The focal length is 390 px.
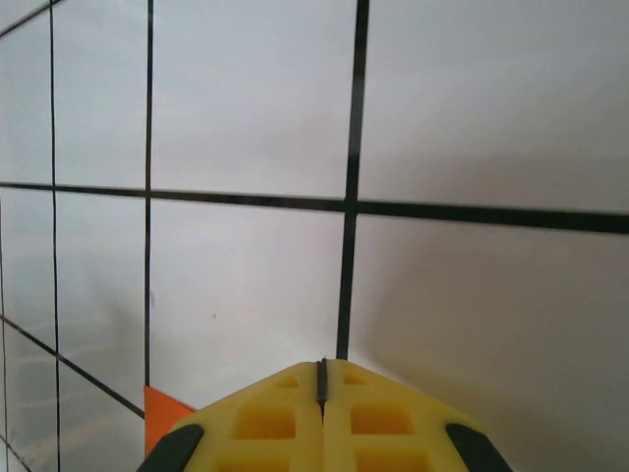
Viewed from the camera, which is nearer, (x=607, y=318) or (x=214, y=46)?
(x=607, y=318)

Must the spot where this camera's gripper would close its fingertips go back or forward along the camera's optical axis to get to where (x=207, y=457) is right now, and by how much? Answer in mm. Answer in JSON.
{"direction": "back", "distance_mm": 37}

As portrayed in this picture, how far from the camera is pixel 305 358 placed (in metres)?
0.117

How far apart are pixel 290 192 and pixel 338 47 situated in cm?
4.2

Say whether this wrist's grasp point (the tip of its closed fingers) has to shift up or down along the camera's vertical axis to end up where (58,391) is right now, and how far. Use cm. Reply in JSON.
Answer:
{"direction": "down", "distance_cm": 5.8}

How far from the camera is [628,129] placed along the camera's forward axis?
0.227 ft

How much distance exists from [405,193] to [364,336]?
0.129 feet

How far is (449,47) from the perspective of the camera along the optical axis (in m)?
0.087

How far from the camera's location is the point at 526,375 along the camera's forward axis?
0.081m

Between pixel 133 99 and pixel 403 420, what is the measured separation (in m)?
0.163

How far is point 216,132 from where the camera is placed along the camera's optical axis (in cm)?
13.5

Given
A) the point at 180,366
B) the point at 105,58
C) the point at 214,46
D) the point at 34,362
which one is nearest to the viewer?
the point at 214,46

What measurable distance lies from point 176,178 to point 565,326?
0.133m

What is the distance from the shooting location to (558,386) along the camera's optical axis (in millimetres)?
78

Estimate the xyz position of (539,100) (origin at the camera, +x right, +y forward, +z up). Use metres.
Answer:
(0.045, 0.077, 0.028)

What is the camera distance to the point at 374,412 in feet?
0.233

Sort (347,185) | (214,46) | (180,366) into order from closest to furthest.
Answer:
(347,185), (214,46), (180,366)

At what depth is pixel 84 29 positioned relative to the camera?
0.619 feet

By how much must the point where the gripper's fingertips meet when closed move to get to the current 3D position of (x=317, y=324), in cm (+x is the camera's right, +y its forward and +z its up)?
(-0.1, 2.0, 1.0)

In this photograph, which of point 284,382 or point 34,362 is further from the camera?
point 34,362

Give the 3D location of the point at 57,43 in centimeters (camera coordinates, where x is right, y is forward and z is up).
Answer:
(-13.9, 20.8, 10.6)

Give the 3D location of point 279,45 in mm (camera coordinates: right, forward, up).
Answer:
(-10, 116, 58)

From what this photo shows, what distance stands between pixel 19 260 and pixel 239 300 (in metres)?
0.219

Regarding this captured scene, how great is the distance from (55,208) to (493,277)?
9.34 inches

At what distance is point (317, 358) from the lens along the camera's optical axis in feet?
0.373

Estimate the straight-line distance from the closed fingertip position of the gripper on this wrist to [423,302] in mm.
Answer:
31

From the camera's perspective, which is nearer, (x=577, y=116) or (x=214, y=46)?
(x=577, y=116)
